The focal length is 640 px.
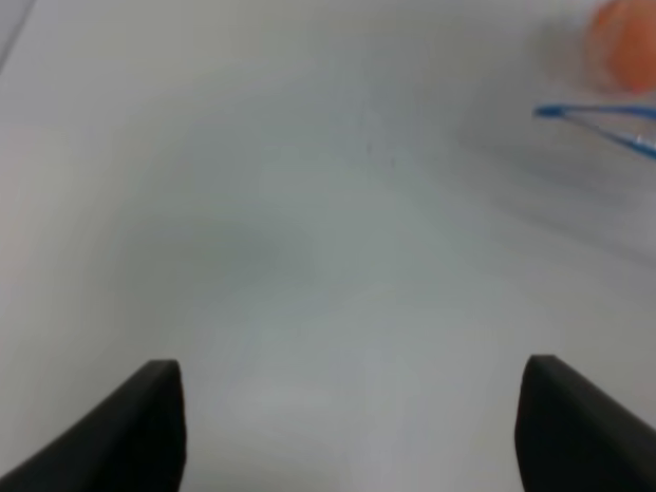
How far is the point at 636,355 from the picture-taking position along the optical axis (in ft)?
1.194

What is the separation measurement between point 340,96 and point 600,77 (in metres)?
0.190

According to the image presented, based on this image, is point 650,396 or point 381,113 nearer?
point 650,396

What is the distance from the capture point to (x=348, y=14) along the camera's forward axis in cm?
51.7

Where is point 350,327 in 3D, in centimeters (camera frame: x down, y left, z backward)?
(4.8, -1.3, -37.4)

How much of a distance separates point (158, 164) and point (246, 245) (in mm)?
91

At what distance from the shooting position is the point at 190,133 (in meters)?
0.452

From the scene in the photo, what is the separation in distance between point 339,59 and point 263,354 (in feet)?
0.793

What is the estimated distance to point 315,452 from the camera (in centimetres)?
33.8

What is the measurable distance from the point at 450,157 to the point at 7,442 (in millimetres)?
316

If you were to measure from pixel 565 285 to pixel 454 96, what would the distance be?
0.533 feet

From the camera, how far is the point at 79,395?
0.355m

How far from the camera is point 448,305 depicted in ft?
1.250

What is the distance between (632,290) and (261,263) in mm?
222

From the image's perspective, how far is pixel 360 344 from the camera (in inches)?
14.51

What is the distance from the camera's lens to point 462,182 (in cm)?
42.8

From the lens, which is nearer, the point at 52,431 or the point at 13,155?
the point at 52,431

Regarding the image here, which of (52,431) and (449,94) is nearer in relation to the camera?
(52,431)

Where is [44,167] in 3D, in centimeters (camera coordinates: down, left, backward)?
(-5.3, 19.1, -43.8)

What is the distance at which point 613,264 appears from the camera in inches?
15.52

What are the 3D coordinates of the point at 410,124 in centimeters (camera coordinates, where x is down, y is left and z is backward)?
(-8.6, -5.8, -45.4)
